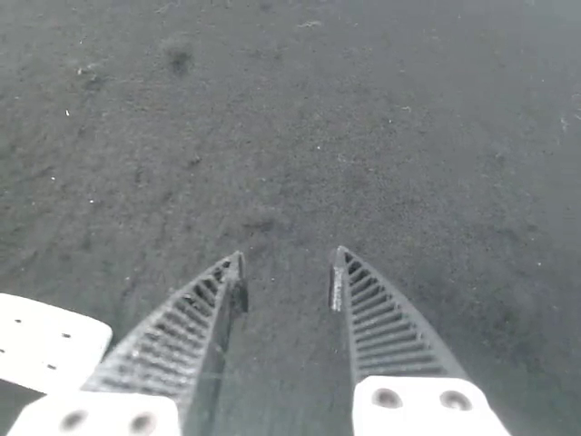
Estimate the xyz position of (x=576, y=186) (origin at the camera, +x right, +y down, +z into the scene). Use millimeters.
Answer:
(153, -13, 217)

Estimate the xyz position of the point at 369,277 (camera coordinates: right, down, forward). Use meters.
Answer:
(0.025, 0.019, 0.120)

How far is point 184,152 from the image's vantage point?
8.79 inches

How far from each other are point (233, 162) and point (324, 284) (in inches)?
3.21

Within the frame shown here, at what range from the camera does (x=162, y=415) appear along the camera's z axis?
71 millimetres

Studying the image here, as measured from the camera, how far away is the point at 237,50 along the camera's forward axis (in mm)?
260

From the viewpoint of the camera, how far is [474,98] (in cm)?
24.4

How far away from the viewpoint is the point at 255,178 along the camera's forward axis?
216 millimetres

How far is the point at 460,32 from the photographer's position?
269mm

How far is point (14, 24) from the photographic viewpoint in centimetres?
26.9

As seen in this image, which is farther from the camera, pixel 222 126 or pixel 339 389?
pixel 222 126

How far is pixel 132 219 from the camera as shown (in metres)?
0.204

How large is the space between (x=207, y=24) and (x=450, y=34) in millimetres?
158

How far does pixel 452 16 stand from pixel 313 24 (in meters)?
0.093

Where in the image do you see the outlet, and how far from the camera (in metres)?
(44,350), 0.159 metres

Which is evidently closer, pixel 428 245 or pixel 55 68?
pixel 428 245

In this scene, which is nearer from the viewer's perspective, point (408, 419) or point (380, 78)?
point (408, 419)

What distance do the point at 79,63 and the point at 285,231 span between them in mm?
168
